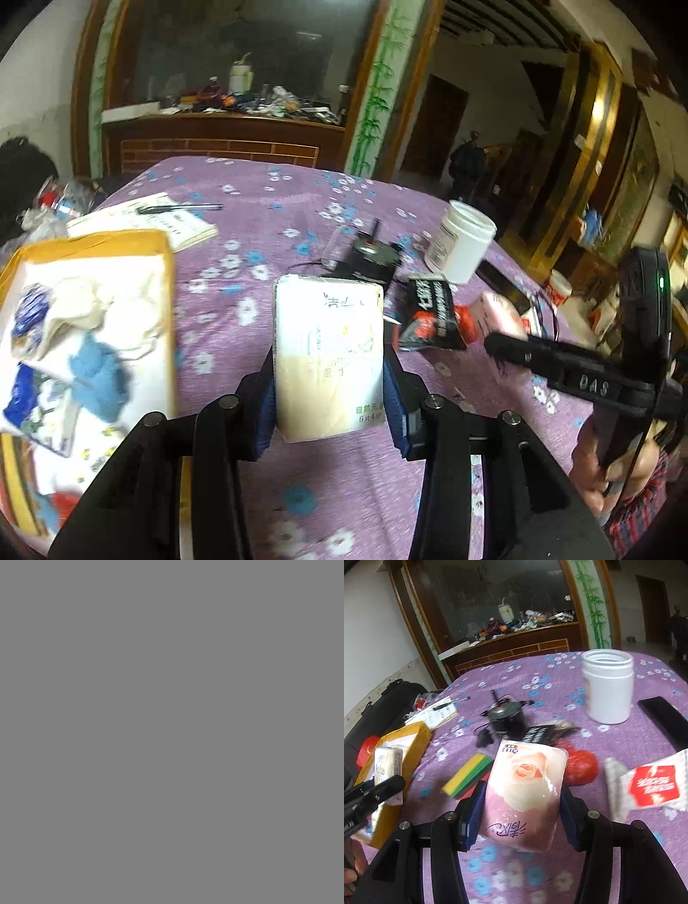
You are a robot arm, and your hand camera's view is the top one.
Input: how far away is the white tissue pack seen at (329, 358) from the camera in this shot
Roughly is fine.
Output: 92 mm
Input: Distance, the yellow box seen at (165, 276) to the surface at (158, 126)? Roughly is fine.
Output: 1111 mm
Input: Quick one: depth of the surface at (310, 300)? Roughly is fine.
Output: 97 mm
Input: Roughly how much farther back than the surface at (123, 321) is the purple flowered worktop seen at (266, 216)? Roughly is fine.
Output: 222 mm
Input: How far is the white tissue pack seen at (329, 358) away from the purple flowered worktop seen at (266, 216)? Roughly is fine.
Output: 344 mm
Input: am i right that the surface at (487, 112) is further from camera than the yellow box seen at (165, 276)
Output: yes
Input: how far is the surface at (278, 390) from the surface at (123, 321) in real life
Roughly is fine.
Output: 180 mm
